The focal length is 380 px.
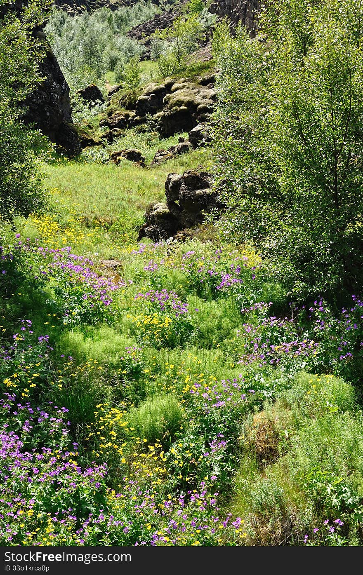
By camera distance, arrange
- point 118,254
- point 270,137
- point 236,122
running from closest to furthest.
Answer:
point 270,137, point 236,122, point 118,254

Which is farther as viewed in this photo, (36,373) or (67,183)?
(67,183)

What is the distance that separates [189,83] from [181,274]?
31.0m

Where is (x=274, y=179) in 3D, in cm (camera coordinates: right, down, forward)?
(218, -255, 898)

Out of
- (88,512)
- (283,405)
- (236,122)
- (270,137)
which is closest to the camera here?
(88,512)

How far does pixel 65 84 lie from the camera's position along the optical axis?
28.4 meters

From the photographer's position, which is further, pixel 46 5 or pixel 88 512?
pixel 46 5

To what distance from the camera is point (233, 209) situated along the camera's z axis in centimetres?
1114

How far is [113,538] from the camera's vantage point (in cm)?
385

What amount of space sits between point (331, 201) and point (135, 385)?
4.85 meters

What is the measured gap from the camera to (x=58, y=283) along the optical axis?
8.81 meters

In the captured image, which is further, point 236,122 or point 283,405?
point 236,122

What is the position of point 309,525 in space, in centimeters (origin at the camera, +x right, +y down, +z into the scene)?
(132, 245, 393)

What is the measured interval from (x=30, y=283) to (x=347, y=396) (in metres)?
6.55

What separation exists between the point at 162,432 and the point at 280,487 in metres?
1.92

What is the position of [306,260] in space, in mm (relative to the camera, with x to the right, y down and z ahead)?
(2692, -578, 8258)

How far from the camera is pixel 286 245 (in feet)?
26.6

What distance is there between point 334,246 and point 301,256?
0.93m

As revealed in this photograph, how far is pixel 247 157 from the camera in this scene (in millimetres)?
9219

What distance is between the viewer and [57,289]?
8.42 meters

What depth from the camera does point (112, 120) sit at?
37875 mm

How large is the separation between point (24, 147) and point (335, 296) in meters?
7.82

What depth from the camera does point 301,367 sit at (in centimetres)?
639
